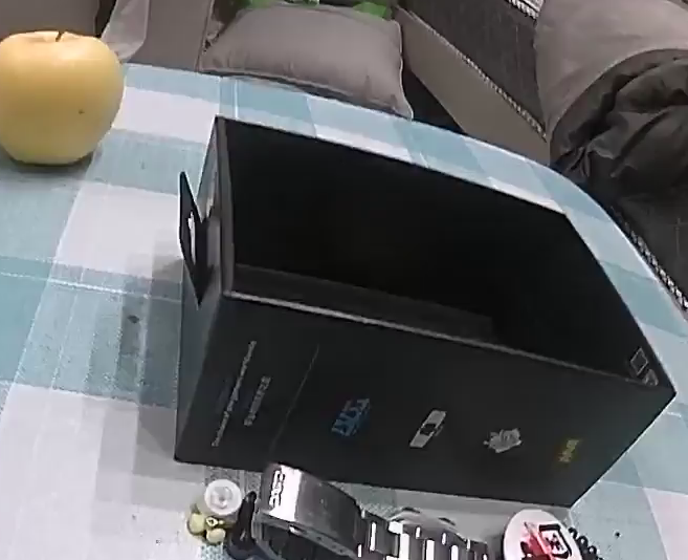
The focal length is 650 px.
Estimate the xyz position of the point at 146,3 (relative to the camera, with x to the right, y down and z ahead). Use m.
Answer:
(-0.340, -0.548, 1.131)

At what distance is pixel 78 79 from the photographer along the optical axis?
282 mm

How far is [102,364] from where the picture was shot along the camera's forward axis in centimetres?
22.0

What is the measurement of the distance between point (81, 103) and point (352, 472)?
0.691 ft

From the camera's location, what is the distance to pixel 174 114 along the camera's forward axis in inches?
16.19

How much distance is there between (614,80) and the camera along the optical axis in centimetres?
83.0

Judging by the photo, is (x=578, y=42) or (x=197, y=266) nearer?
(x=197, y=266)

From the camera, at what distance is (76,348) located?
221 millimetres

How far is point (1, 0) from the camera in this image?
109.3 cm

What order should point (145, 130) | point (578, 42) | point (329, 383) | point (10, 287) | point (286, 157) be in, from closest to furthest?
point (329, 383), point (10, 287), point (286, 157), point (145, 130), point (578, 42)

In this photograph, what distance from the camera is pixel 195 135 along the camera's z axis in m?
0.394

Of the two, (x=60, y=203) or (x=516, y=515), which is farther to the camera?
(x=60, y=203)

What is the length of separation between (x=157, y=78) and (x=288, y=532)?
0.378m

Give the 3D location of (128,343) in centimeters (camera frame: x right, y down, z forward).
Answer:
(-8.1, 2.3, 23.3)

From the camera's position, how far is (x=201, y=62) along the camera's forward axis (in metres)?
1.385

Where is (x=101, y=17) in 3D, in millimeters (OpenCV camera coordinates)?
(-447, -551, 1169)

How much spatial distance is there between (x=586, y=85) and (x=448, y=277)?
0.683 m

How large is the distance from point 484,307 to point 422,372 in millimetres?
151

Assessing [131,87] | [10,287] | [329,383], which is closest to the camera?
[329,383]

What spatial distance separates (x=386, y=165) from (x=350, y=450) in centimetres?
12.5

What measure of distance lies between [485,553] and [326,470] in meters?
0.062

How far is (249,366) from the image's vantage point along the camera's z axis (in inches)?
7.00

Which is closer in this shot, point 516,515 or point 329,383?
point 329,383
